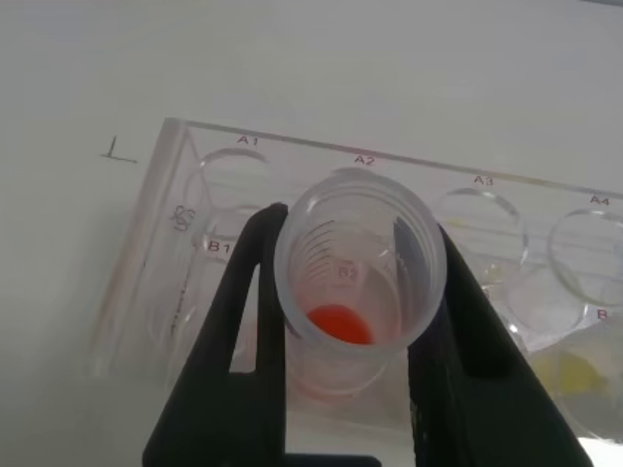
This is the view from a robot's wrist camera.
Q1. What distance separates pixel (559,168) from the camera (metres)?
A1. 0.236

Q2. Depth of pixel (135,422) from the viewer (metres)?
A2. 0.178

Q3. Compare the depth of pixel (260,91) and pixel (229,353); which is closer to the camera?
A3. pixel (229,353)

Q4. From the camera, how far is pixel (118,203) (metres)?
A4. 0.215

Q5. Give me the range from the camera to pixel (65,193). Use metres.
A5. 0.216

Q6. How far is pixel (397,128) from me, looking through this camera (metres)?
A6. 0.241

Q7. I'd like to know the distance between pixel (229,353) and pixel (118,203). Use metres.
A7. 0.156

